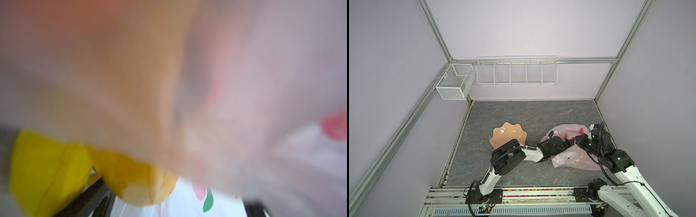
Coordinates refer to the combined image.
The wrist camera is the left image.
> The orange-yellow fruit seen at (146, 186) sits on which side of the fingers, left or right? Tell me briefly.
The lateral correction needed for the orange-yellow fruit seen at (146, 186) is to the left.
